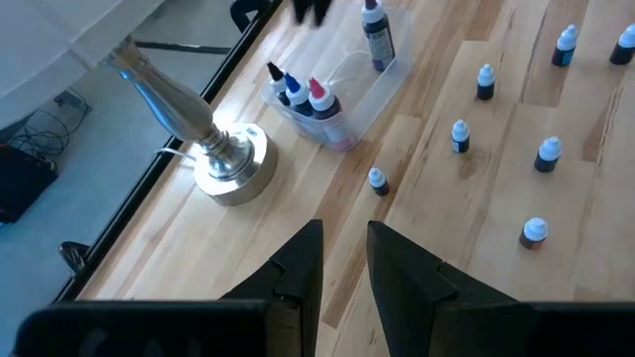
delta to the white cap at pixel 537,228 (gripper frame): 0.183 metres to the right, 0.081 metres down, 0.157 metres forward
